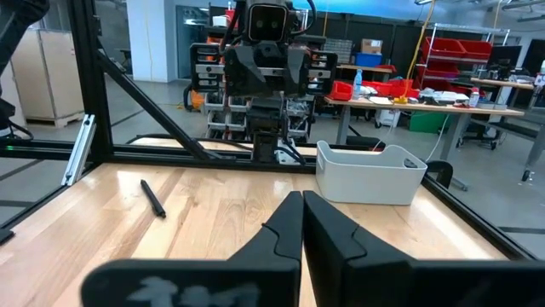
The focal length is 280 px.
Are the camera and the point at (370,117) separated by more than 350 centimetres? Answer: yes
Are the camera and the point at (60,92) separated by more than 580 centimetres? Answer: no
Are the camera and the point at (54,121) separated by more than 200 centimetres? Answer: yes
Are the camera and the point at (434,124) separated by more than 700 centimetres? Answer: no
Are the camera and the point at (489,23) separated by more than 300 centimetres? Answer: yes
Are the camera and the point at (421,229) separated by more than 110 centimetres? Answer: no
